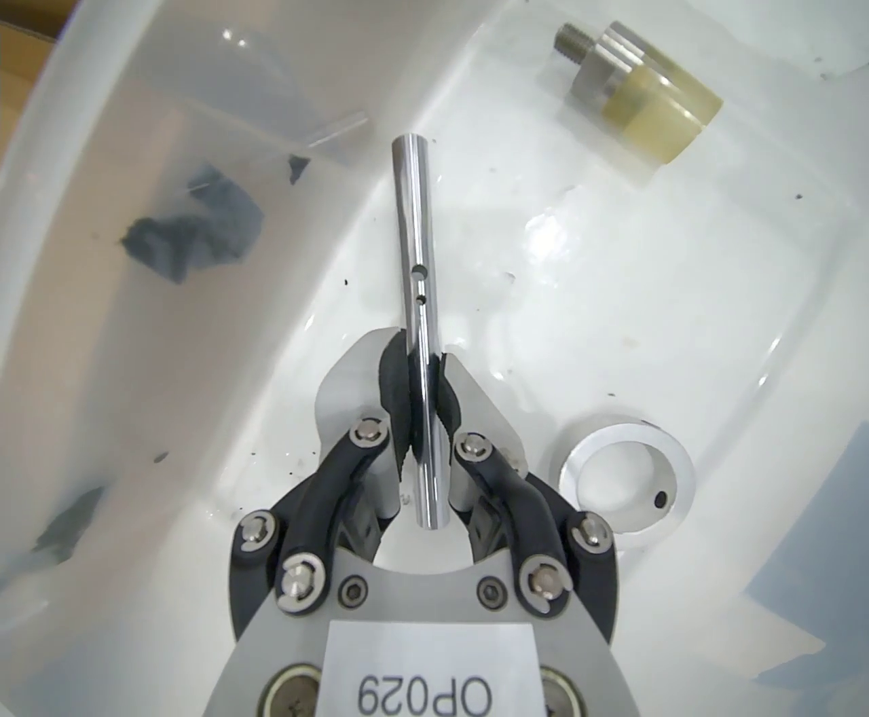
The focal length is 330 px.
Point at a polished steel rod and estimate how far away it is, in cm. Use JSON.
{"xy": [411, 148], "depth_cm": 11.3}
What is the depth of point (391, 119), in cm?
12.0
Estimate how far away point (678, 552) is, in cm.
12.7
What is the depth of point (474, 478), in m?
0.082
